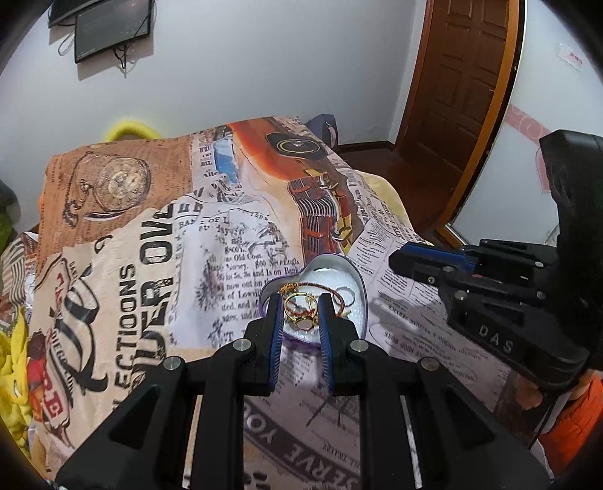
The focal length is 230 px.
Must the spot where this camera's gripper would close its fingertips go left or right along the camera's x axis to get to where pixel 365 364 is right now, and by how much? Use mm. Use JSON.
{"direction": "right", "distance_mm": 22}

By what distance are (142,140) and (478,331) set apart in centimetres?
79.7

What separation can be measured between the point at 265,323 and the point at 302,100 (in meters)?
1.50

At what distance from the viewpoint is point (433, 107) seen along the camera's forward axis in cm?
139.0

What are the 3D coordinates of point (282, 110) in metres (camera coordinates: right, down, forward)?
(-0.122, -0.813, 1.255)

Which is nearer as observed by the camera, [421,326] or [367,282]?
[421,326]

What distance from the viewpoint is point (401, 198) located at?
4.802ft

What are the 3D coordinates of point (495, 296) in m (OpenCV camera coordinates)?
(0.094, 0.026, 0.081)

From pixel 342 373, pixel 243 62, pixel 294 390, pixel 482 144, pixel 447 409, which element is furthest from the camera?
pixel 243 62

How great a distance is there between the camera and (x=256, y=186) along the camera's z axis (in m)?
0.43

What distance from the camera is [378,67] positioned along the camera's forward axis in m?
1.30

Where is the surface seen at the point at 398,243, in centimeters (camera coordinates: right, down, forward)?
(13.3, 0.1, 30.1)

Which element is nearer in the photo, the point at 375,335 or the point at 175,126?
the point at 375,335

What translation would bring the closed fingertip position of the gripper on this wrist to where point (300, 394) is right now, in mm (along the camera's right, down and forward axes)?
(-1, 93, 35)

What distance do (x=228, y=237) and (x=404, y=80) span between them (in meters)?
2.07

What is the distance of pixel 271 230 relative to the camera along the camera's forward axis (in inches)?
10.80

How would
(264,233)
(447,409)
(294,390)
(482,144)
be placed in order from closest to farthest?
1. (447,409)
2. (294,390)
3. (264,233)
4. (482,144)

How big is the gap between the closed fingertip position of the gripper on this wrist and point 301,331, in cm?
6.5

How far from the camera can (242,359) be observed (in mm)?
70

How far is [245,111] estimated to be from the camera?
3.743ft

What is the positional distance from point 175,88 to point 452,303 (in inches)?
51.09

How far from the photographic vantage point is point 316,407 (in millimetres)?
156

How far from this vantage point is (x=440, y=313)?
22.0cm

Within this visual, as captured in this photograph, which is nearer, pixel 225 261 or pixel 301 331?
pixel 301 331

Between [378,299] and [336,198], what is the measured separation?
0.641 feet

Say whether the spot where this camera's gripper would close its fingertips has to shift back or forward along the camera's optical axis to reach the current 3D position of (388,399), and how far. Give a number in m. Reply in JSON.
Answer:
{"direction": "back", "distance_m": 0.077}
